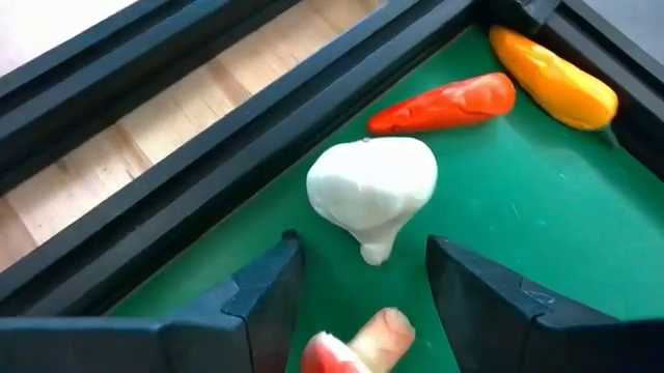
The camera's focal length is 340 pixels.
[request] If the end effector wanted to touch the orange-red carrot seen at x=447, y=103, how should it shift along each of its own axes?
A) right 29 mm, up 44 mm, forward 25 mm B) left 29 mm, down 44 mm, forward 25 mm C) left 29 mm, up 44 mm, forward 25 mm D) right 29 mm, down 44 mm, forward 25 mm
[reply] A
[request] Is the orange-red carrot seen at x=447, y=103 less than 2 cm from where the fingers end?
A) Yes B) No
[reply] B
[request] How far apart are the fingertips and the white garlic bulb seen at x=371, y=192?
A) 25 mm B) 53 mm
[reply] A
